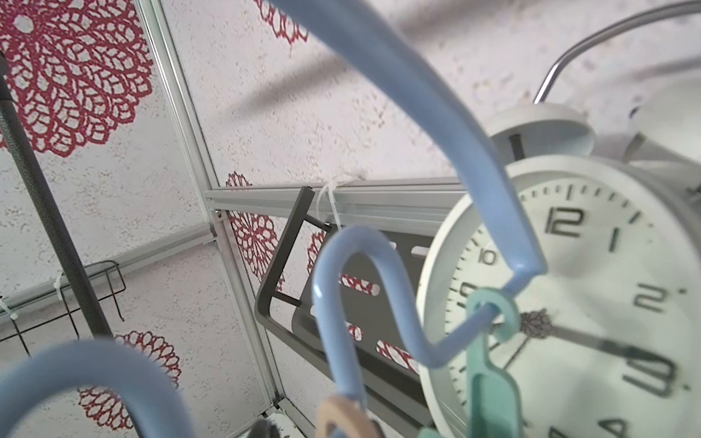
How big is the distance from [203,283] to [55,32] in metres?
0.464

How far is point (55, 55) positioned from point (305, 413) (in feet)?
2.435

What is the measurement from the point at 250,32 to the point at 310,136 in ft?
0.450

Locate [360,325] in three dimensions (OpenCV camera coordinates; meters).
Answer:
(0.006, 0.072, 0.271)

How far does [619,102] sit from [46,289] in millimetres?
722

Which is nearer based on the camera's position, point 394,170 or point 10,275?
point 394,170

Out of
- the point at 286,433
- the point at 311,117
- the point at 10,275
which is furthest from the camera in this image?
the point at 286,433

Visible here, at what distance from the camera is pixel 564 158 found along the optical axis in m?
0.117

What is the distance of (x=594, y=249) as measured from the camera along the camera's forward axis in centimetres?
11.4

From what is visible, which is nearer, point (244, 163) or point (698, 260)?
point (698, 260)

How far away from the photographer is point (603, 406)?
104mm

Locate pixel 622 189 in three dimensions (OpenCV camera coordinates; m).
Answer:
(0.069, -0.007, 0.103)

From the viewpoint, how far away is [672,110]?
0.098 metres

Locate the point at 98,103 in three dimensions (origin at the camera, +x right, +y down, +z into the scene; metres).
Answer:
(-0.431, -0.183, 0.598)

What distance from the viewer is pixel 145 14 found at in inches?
24.48

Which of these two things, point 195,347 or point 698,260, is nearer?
point 698,260

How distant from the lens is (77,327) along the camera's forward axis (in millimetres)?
578

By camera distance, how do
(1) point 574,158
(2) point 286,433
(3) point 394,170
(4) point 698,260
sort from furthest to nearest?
1. (2) point 286,433
2. (3) point 394,170
3. (1) point 574,158
4. (4) point 698,260

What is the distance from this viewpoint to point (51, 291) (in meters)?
0.547

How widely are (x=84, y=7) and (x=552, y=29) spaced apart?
0.707 meters

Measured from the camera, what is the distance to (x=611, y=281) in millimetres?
109

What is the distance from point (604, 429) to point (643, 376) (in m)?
0.017

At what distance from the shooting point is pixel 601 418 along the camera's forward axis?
103mm
